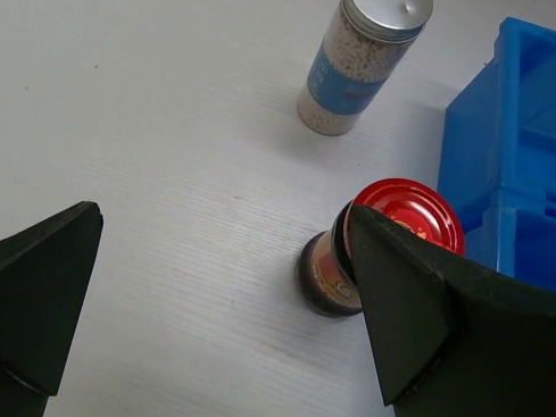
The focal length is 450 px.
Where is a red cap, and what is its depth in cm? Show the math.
Pixel: (401, 199)
Edge pixels: (369, 185), (460, 229)
Size in pixels = sqrt((460 - 369)^2 + (229 - 185)^2) = 101 px
Physical size: about 5.5 cm
Distance from the camera = focal length * physical size / size in pixels = 450 * 5.5 / 101 = 24.5 cm
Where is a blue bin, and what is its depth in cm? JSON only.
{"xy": [525, 152], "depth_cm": 42.6}
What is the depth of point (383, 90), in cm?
44.0
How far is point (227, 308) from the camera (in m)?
0.342
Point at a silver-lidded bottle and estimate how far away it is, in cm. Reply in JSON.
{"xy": [384, 10], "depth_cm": 28.4}
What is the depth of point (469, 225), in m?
0.339
